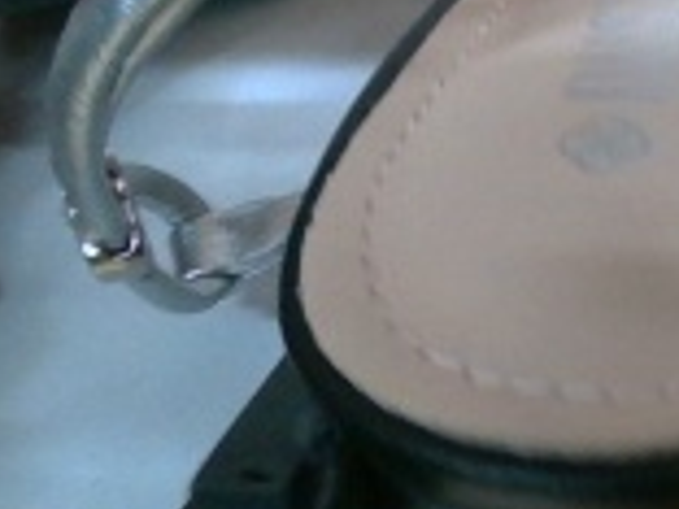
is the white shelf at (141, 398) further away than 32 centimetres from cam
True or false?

False

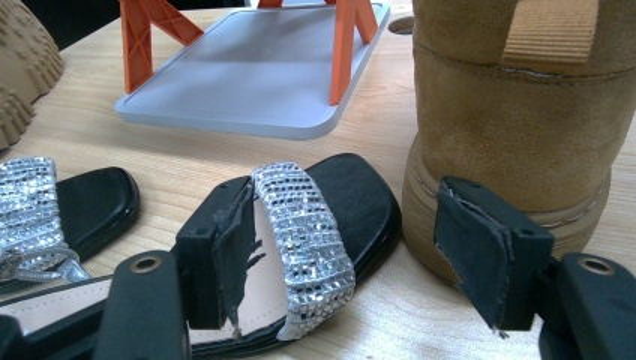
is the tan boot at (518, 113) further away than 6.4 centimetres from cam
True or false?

True

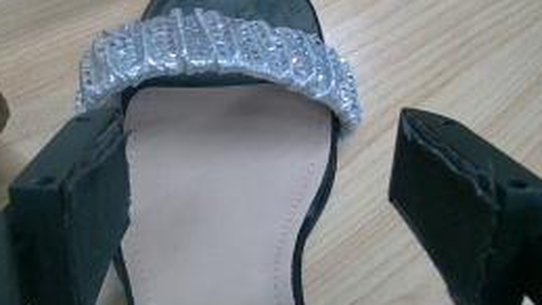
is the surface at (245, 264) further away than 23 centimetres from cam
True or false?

False

